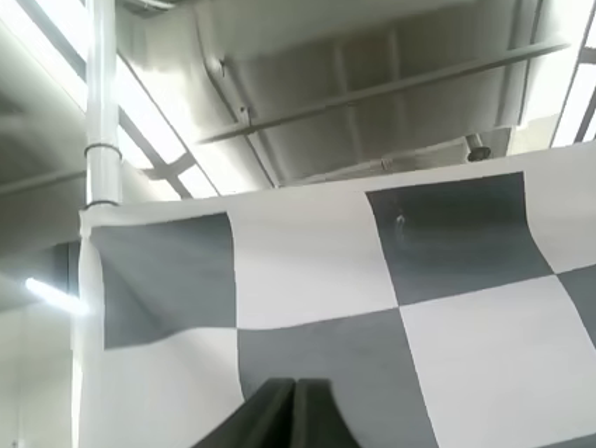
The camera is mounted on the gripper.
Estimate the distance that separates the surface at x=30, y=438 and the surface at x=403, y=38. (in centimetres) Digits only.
391.8
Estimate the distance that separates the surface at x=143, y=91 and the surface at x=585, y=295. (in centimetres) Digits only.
203.7
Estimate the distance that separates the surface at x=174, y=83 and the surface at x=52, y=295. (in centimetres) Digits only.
249.8
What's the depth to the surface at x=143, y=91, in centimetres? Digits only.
221.6
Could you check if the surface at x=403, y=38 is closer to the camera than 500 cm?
yes
